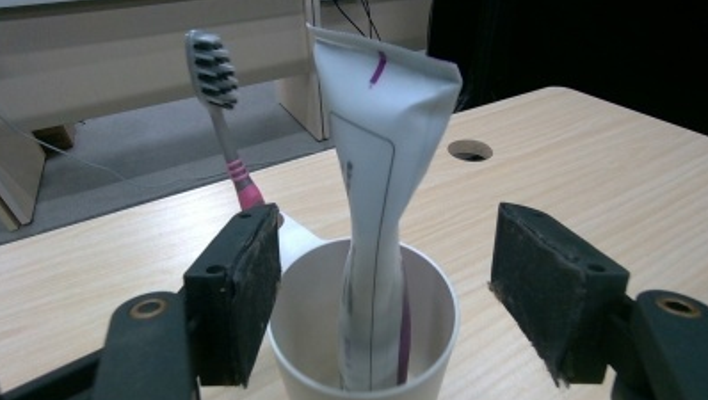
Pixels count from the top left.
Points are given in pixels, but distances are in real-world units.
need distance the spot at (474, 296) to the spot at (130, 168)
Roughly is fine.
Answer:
approx. 173 centimeters
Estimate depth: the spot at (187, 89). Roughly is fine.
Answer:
approx. 140 centimeters
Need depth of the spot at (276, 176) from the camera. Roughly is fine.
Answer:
approx. 40 centimeters
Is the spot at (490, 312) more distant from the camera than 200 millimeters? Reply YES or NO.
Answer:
YES
